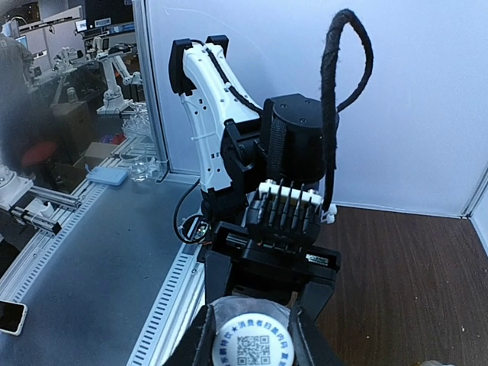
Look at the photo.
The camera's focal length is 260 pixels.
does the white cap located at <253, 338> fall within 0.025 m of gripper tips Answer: Yes.
